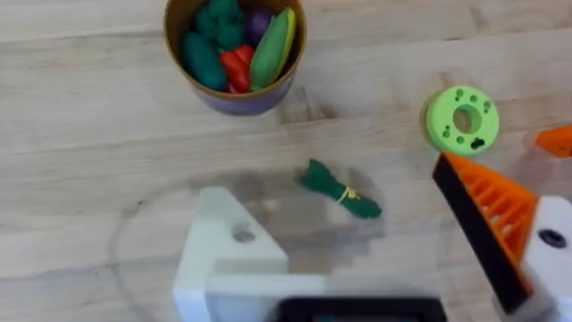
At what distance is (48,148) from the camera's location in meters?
0.387

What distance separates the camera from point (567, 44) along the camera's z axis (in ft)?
1.589

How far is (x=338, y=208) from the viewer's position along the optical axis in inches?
15.94

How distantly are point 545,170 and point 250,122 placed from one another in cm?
40.4

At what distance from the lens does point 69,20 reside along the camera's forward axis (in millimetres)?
422

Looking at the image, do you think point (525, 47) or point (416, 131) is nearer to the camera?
point (416, 131)

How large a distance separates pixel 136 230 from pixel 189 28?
24.1cm

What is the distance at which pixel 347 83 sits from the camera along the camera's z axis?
439 millimetres

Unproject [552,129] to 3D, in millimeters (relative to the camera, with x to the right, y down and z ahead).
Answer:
(358, -46, 432)

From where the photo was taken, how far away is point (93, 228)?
374mm

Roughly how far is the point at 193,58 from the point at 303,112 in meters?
0.152

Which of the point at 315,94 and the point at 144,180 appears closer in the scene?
the point at 144,180

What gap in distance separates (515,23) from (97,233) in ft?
2.093

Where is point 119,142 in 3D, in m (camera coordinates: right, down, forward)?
(-0.200, -0.026, 0.396)

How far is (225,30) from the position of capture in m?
0.354

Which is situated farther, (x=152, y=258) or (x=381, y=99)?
(x=381, y=99)

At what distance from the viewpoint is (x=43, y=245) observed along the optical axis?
36.6cm

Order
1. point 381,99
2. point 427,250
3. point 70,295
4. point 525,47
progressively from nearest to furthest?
point 70,295 → point 427,250 → point 381,99 → point 525,47

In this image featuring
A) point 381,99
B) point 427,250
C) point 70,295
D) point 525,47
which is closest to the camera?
point 70,295

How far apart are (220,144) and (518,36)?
1.518ft

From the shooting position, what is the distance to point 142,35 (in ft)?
1.400

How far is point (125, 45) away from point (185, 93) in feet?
0.335

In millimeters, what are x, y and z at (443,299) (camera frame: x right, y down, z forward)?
(195, 164, 396)
